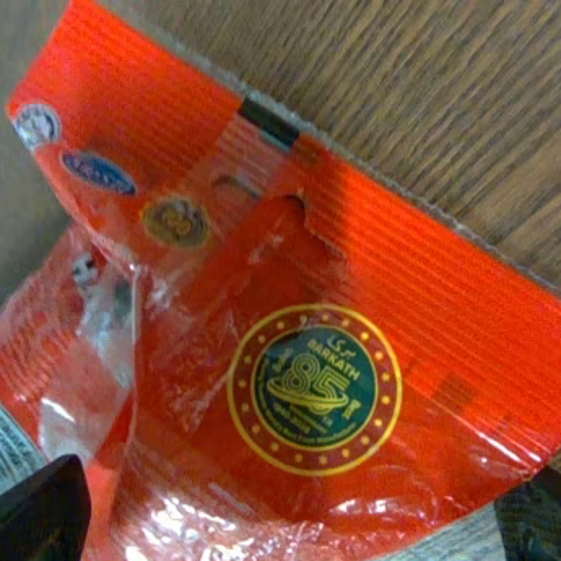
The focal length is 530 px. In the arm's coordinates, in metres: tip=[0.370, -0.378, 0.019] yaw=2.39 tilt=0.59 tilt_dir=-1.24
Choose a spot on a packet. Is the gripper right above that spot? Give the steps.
Packet: at (369, 374)
Spot straight below the gripper: (292, 478)
Gap right in the picture ≈ 0.011 m
Gap up in the picture ≈ 0.020 m
Picture right, in the arm's axes = (cos(yaw), sin(yaw)) = (cos(2.39), sin(2.39)) = (-0.731, 0.683)
Picture up, in the arm's axes = (-sin(yaw), cos(yaw)) = (-0.683, -0.731)
Move = gap right × picture right + gap up × picture up = 0.011 × (-0.731, 0.683) + 0.020 × (-0.683, -0.731) = (-0.022, -0.007) m
New position = tip + move = (0.370, -0.378) + (-0.022, -0.007) = (0.348, -0.385) m
Length of the move = √((-0.022)² + (-0.007)²) = 0.023 m
Lined up (within 0.02 m)? 0.023 ≥ 0.02, so no
